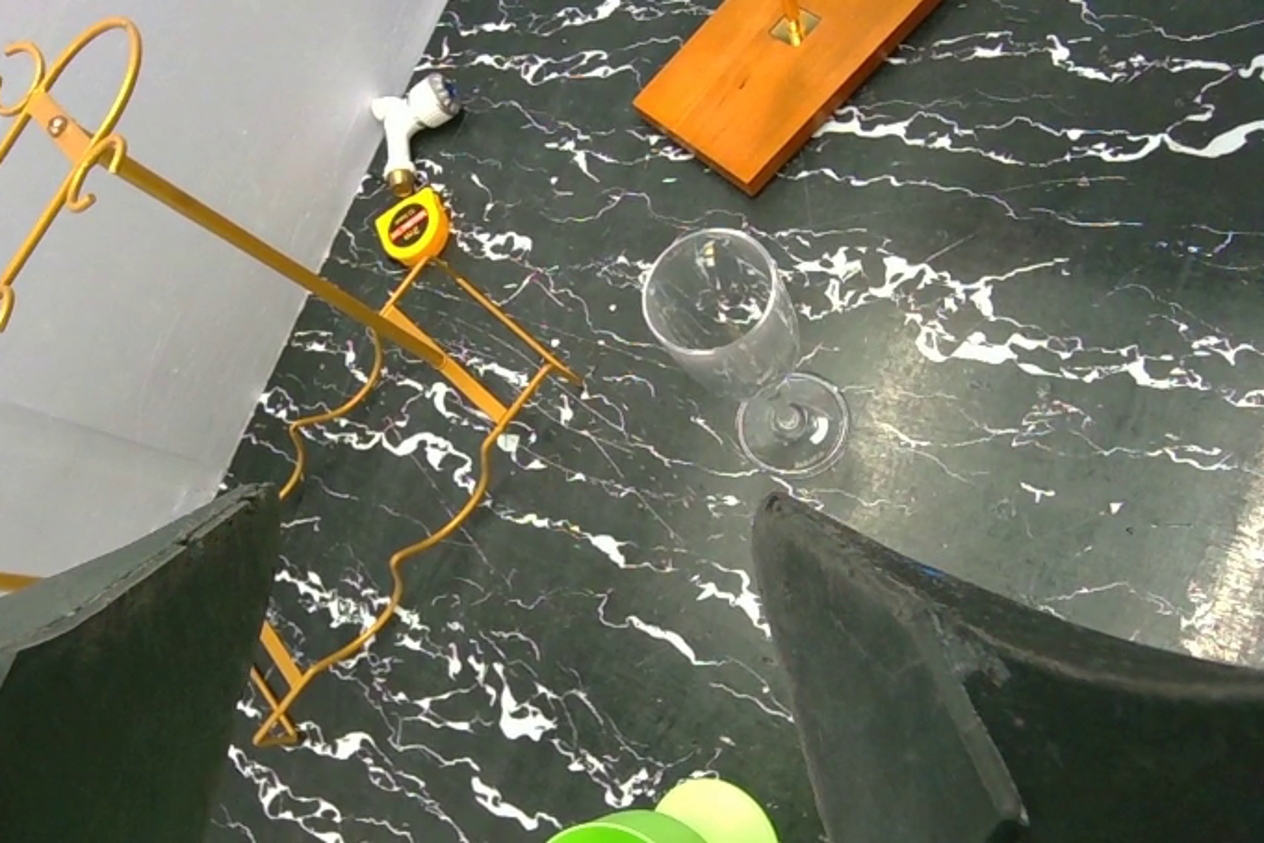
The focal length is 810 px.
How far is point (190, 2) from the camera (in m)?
0.569
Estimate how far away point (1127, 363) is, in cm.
42.4
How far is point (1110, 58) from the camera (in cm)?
46.9
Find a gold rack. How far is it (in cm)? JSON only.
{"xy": [90, 149], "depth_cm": 31.4}
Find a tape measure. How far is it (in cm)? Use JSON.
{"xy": [411, 225], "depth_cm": 66.0}
